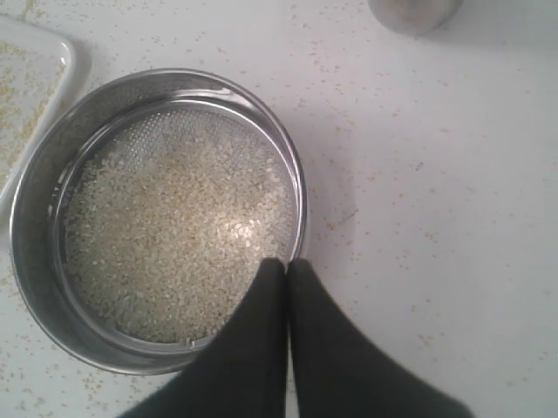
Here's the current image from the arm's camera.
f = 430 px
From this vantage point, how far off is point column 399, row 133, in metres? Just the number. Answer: 0.337
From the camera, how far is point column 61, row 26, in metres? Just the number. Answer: 0.407
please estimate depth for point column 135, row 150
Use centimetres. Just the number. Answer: 35.3
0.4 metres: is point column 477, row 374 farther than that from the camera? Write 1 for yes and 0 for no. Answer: 0
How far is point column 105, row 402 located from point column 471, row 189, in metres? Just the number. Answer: 0.305
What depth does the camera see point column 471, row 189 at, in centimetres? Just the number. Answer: 31.8
